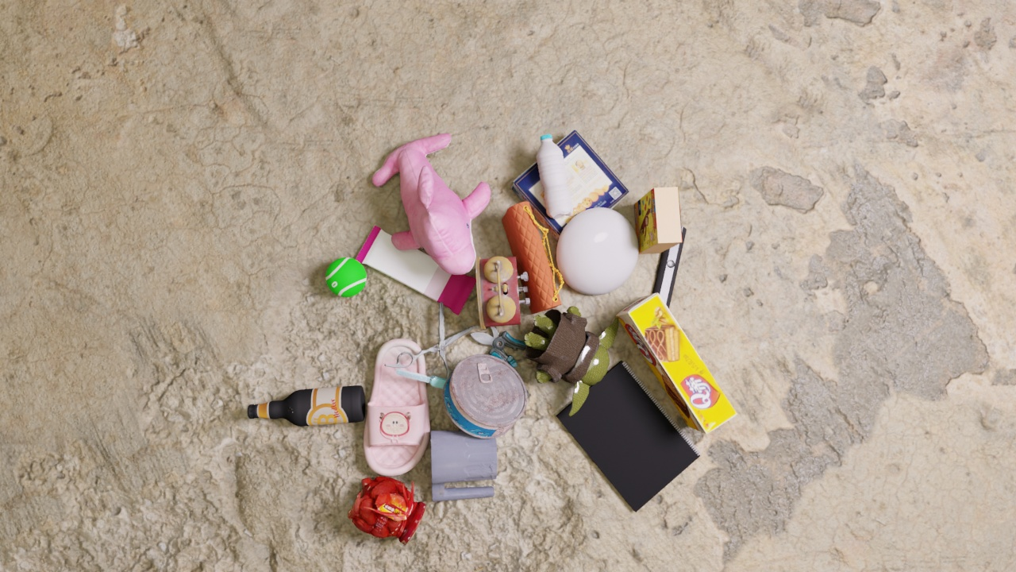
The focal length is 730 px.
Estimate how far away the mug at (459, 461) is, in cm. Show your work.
Edge pixels: (455, 431), (455, 499)
Actual span ≈ 11.0 cm
Span in pixels = 499 - 431 = 68 px
Distance from the camera = focal length × actual span / span in pixels = 730 × 11.0 / 68 = 118.1 cm
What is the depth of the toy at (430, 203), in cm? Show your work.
Edge pixels: (446, 133), (446, 272)
Actual span ≈ 22.2 cm
Span in pixels = 272 - 133 = 139 px
Distance from the camera = focal length × actual span / span in pixels = 730 × 22.2 / 139 = 116.6 cm
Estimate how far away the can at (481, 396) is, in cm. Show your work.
Edge pixels: (484, 354), (484, 438)
Actual span ≈ 13.4 cm
Span in pixels = 438 - 354 = 84 px
Distance from the camera = focal length × actual span / span in pixels = 730 × 13.4 / 84 = 116.5 cm
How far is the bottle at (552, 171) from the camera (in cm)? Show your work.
Edge pixels: (545, 134), (561, 218)
Actual span ≈ 14.1 cm
Span in pixels = √((561 - 545)² + (218 - 134)²) = 86 px
Distance from the camera = focal length × actual span / span in pixels = 730 × 14.1 / 86 = 119.7 cm
